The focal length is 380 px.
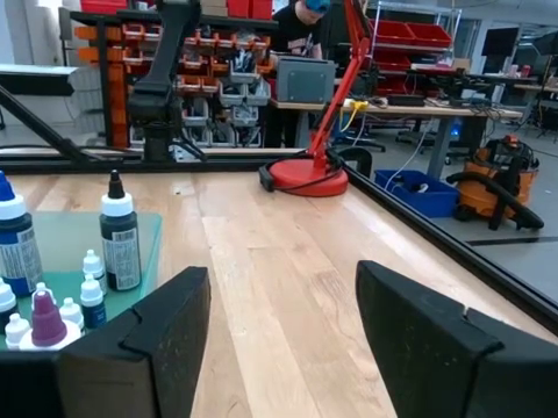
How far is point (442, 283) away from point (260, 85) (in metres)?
1.881

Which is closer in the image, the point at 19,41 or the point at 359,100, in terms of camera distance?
the point at 359,100

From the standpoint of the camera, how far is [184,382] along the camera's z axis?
76mm

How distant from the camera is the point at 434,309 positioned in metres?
0.075

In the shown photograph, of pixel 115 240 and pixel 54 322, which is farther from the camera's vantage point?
pixel 115 240

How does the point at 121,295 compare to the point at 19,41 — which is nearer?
the point at 121,295

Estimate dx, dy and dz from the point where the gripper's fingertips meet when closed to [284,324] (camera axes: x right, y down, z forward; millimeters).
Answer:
(2, 84, 228)

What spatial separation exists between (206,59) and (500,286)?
1904mm

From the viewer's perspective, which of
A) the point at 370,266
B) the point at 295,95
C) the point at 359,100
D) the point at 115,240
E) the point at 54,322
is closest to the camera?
the point at 370,266

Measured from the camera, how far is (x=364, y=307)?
100mm

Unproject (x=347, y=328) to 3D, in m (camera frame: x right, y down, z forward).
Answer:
(0.060, 0.106, 0.341)

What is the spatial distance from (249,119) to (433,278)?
184.2 centimetres

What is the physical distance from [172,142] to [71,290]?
41.4cm

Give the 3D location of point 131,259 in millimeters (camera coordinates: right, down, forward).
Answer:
(-142, 49, 352)

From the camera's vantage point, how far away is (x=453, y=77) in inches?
123.92

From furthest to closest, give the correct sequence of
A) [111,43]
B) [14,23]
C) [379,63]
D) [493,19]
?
[493,19] > [14,23] > [379,63] > [111,43]

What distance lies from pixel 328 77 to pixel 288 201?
1.648 metres

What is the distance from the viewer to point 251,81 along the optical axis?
2.085 metres

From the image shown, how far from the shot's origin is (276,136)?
2.332 metres

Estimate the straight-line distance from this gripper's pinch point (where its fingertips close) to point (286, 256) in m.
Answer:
0.342

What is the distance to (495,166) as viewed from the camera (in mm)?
2500

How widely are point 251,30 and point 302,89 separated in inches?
16.43

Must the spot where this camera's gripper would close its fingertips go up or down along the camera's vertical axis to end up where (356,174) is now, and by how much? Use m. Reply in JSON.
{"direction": "up", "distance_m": 0.082}

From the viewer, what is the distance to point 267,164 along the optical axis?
69.5 centimetres

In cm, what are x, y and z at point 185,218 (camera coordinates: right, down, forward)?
(-13.0, 1.4, 51.4)

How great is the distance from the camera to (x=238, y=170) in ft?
2.400

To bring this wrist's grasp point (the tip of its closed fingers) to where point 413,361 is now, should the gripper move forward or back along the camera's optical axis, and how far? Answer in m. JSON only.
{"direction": "back", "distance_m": 0.031}
